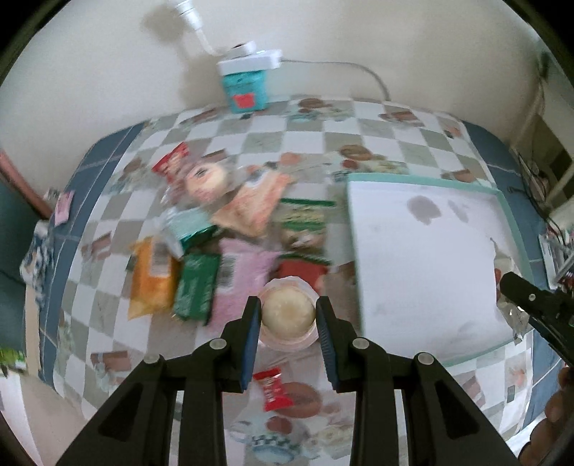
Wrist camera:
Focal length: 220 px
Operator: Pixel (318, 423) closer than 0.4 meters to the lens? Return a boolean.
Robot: true
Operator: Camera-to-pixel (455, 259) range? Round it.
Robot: approximately 0.22 meters
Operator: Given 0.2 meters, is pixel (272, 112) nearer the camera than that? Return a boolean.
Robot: false
